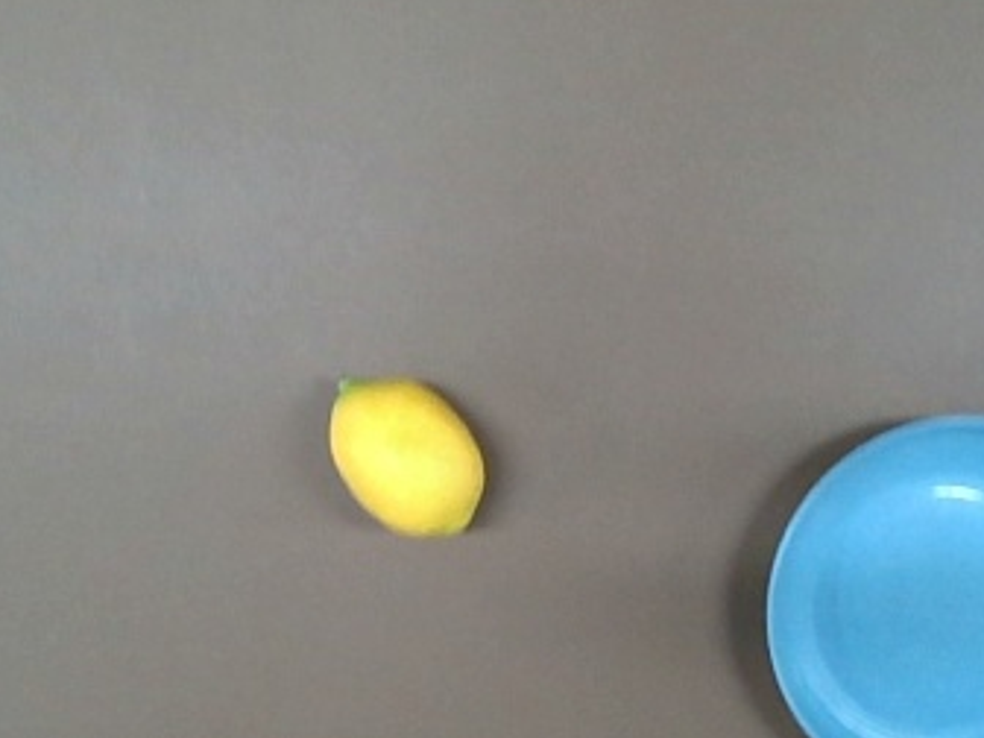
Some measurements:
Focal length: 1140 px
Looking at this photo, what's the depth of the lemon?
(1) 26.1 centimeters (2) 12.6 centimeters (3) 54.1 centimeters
3
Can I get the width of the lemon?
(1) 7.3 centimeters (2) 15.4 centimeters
1
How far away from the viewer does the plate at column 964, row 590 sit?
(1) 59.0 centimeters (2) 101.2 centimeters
1
